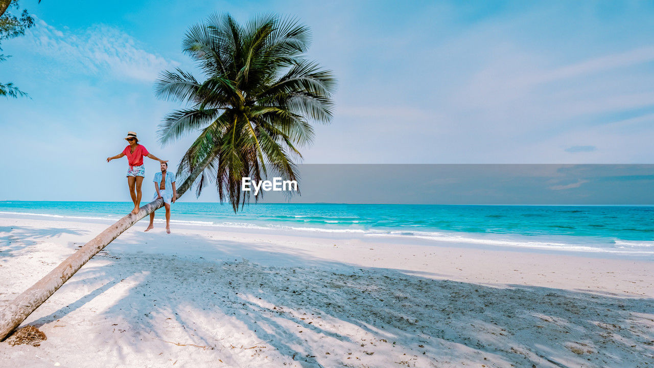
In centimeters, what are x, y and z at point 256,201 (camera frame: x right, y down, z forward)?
(-206, 50, 862)

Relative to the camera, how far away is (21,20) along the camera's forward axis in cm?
720

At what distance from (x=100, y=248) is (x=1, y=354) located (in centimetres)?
121

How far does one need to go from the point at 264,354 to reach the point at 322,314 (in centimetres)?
134

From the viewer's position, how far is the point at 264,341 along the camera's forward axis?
11.9ft

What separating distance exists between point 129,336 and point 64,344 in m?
0.60

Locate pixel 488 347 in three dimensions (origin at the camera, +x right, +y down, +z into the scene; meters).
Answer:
(1.97, 2.00, 3.61)

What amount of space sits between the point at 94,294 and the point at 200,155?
302 centimetres

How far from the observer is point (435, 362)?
3258mm

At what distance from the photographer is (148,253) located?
26.9ft

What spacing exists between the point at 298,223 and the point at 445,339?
819 inches

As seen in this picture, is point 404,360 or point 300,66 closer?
point 404,360

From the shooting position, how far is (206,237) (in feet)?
42.1

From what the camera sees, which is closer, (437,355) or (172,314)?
(437,355)

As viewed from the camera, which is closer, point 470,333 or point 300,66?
point 470,333

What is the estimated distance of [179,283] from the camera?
18.1ft

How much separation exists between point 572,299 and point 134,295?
7.68 meters

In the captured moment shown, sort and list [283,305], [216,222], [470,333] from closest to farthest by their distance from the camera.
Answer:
[470,333] → [283,305] → [216,222]

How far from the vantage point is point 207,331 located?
379 centimetres

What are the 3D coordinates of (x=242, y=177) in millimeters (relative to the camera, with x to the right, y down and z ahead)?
(-2083, -171, 7320)

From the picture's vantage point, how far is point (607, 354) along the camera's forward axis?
137 inches

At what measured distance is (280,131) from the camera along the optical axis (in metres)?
8.30

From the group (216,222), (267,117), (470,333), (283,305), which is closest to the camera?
(470,333)
